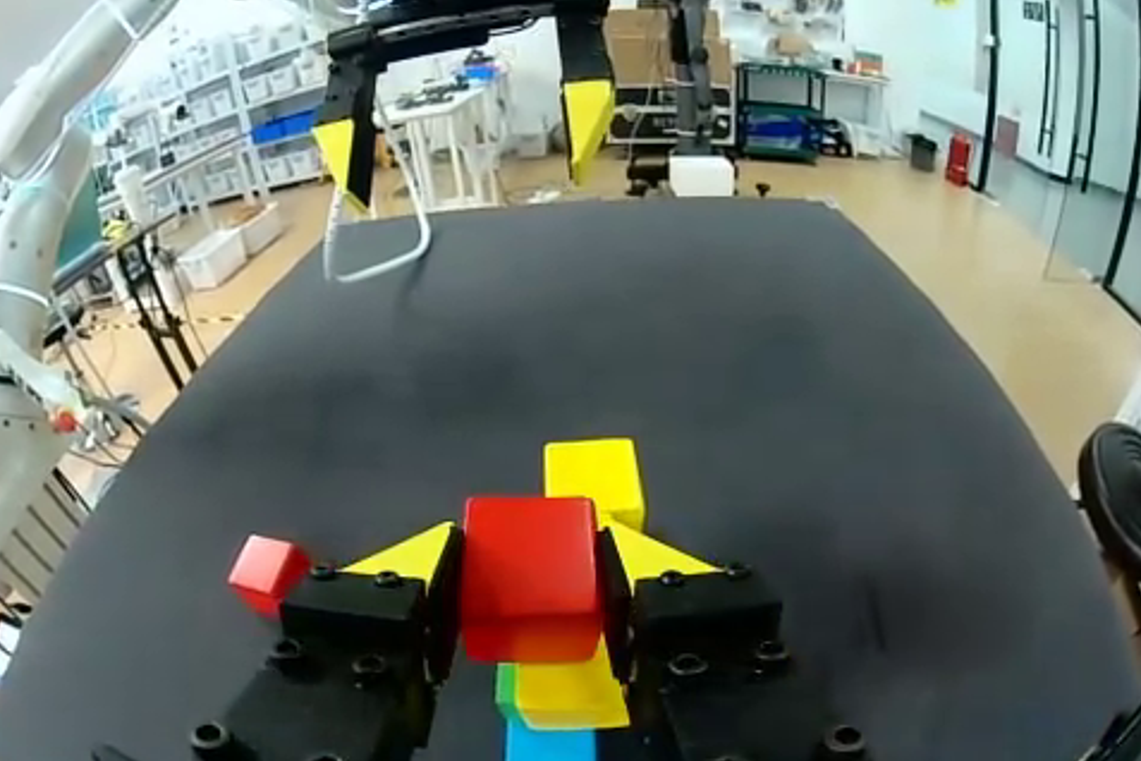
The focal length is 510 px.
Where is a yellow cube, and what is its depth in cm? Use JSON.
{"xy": [599, 470], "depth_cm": 15.9}
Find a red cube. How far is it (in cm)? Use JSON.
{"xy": [271, 565], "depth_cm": 19.4}
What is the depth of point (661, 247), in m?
0.49
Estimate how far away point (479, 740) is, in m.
0.15
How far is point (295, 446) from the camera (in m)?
0.30
